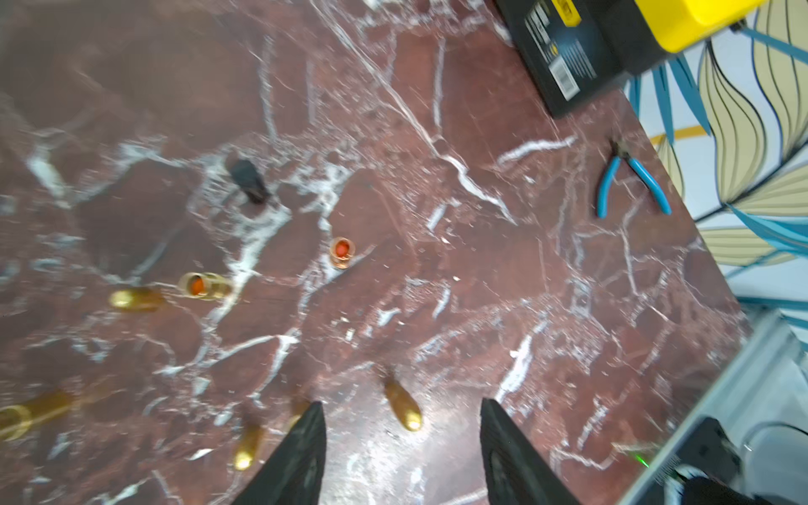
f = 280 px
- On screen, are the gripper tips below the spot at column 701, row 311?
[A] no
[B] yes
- [B] yes
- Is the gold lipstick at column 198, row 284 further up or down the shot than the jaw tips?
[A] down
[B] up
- [B] up
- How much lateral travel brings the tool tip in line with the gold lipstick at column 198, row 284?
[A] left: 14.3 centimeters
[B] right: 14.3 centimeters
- [A] left: 14.3 centimeters
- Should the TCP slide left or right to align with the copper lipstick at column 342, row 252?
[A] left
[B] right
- [A] left
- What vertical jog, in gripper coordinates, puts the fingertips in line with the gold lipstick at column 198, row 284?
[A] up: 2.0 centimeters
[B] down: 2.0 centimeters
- [B] down: 2.0 centimeters
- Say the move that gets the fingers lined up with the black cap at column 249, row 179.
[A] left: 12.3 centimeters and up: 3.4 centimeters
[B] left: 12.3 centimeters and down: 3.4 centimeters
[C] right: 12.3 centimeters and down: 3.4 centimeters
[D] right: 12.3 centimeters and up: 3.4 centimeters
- [A] left: 12.3 centimeters and up: 3.4 centimeters
